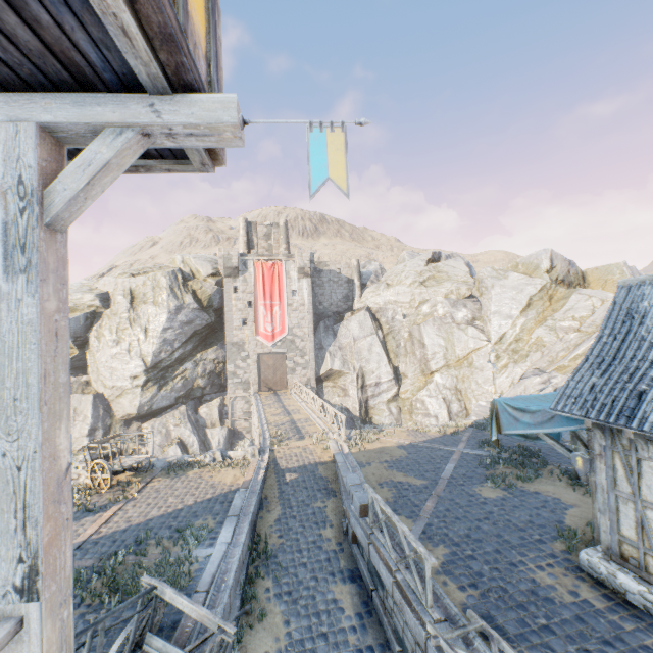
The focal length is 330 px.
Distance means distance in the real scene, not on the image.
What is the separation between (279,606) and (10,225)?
9.86 metres

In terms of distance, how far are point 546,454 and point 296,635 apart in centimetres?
1189

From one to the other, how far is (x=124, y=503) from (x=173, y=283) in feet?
85.6

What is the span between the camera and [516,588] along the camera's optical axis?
673cm

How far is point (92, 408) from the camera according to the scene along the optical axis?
2966 cm

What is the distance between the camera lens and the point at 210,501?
11.0 m

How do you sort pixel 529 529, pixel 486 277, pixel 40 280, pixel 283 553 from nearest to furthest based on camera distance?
pixel 40 280, pixel 529 529, pixel 283 553, pixel 486 277

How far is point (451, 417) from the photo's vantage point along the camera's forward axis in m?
27.7

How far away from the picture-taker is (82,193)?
6.77ft

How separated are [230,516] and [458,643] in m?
6.68

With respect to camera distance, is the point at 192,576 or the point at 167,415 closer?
the point at 192,576

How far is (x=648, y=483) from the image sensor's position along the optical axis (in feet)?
20.4

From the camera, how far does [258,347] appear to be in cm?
3366

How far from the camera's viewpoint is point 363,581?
8875mm

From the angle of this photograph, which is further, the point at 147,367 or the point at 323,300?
the point at 323,300

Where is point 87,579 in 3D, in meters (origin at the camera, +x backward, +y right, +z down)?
(-7.57, -5.54, 5.85)

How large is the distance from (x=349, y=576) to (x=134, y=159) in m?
10.7

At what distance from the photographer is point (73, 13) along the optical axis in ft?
5.15

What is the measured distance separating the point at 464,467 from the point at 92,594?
12.0 m

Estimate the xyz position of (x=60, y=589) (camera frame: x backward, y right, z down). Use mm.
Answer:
(-2029, -1652, 1633)

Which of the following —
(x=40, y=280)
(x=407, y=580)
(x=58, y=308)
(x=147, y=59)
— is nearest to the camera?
(x=147, y=59)

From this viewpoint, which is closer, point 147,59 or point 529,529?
point 147,59

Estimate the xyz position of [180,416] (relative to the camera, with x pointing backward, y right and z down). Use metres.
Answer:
(-31.06, -13.93, 8.59)
